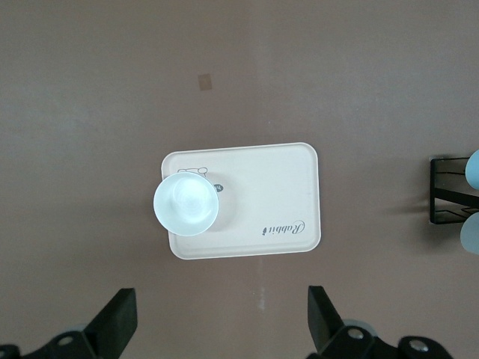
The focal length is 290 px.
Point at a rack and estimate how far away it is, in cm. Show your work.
Pixel: (445, 203)
Edge pixels: (453, 156), (453, 223)
Size in pixels = 223 - 156 = 67 px
Real size: about 13.3 cm
Distance from the camera = focal length * real size / size in pixels = 290 * 13.3 / 67 = 57.6 cm
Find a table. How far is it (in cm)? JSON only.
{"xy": [222, 314], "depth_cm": 61.8}
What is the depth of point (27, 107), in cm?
56.8
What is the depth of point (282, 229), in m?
0.589
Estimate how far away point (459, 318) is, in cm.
60.9
